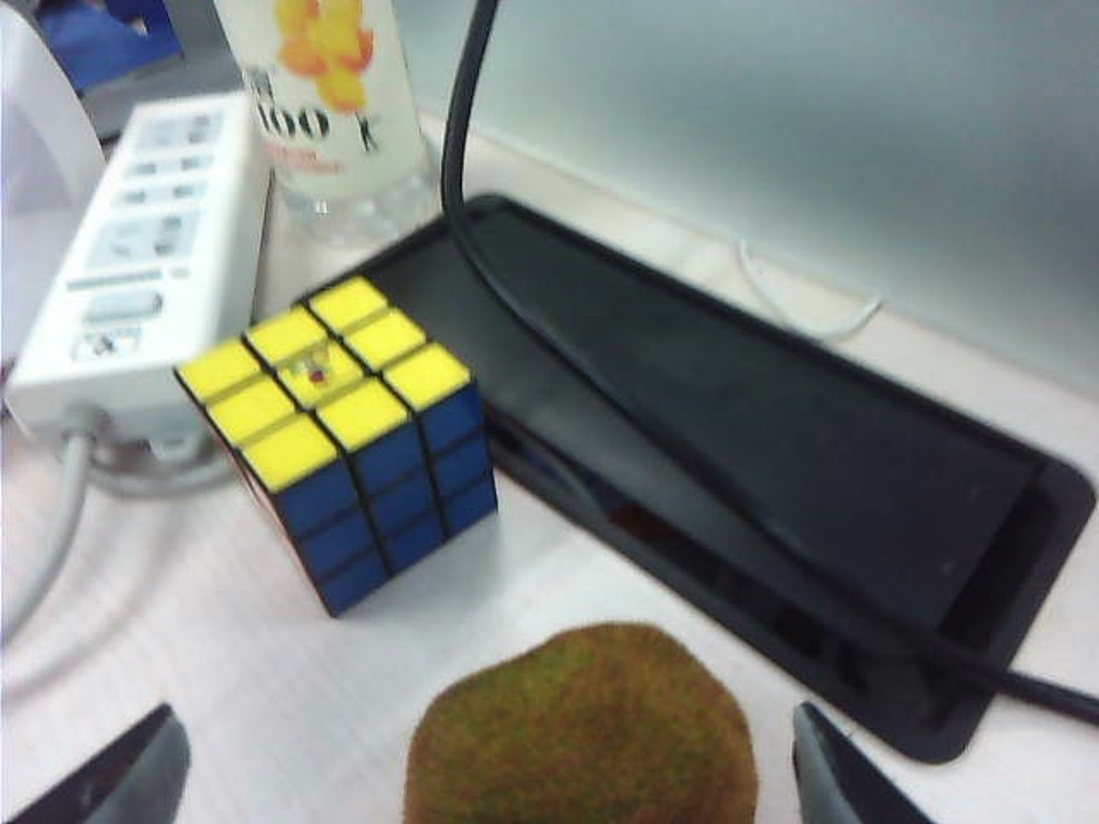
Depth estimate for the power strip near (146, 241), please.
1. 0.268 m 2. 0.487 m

1

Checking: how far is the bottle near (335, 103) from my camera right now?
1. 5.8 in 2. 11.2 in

2

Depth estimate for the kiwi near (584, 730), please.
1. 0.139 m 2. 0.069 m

1

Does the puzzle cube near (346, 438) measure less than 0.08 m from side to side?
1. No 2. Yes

2

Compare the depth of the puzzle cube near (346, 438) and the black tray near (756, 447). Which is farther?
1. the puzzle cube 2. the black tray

2

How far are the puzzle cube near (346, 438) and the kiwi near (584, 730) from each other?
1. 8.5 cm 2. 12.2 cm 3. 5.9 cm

1

